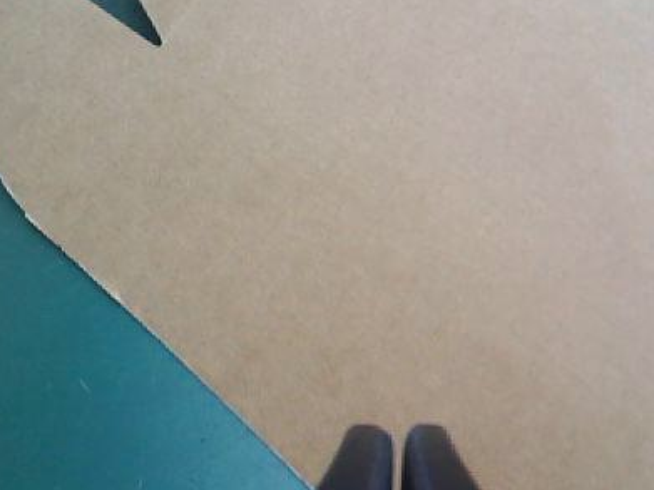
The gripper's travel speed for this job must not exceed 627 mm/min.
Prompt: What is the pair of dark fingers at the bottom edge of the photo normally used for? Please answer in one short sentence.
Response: They are normally used for grasping and holding objects.

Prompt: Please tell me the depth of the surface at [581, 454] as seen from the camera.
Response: around 28 centimetres

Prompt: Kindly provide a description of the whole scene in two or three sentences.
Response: A plain brown sheet, resembling cardboard or heavy paper, fills most of the view. A teal surface is visible along the lower left and through a pointed notch near the upper left corner. Two dark gripper fingers, with a narrow gap between them, enter from the bottom edge.

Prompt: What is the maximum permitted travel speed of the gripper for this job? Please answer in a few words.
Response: 627 mm/min

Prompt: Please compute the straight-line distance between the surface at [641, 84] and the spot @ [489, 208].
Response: around 7 centimetres

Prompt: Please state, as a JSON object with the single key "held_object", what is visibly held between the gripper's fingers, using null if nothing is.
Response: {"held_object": null}

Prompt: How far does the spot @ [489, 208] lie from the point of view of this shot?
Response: around 31 centimetres

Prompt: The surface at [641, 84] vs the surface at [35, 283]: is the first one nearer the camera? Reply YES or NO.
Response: YES

